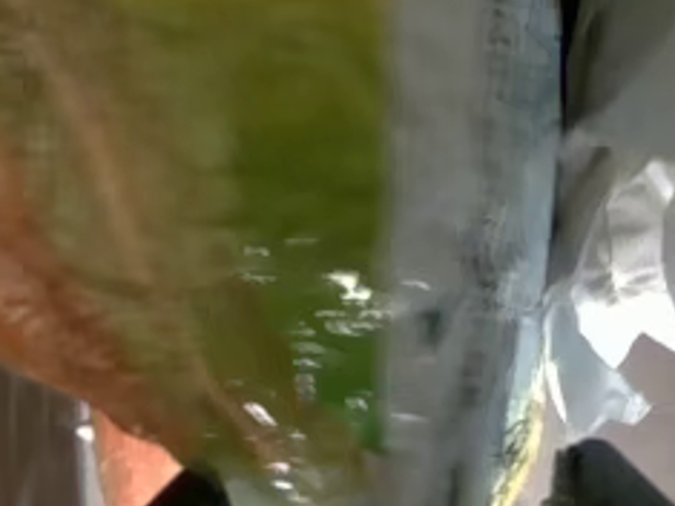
From the lens, the spot at (x=84, y=58) is about 6.4 cm away.
The estimated depth of the snack wrapper near (x=191, y=133) from the camera is 6.5 cm.
The real-world distance between the snack wrapper near (x=191, y=133) and the spot at (x=251, y=498) is approximately 3.0 cm.
The distance separating the spot at (x=337, y=84) and the spot at (x=173, y=268) is roughly 1.8 cm.
